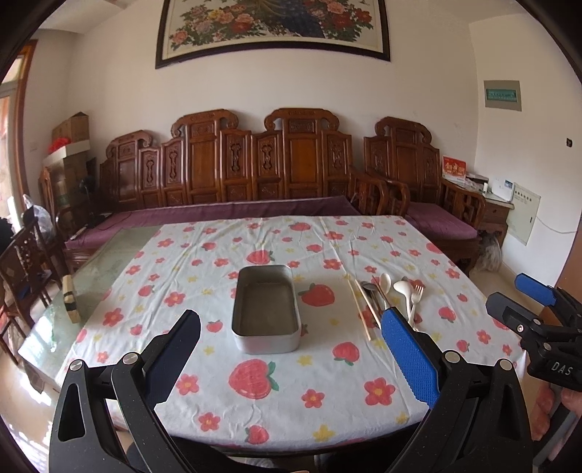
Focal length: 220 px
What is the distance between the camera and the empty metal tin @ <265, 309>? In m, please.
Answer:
Approximately 0.467 metres.
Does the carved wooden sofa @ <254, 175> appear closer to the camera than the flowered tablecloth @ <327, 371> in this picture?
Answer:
no
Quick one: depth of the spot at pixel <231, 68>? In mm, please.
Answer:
Its depth is about 1180 millimetres.
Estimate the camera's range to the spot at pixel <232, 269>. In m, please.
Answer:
Looks like 0.602 metres.
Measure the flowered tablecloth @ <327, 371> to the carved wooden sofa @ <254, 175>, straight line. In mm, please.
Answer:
Roughly 1362 millimetres.
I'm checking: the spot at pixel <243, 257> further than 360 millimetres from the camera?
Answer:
yes
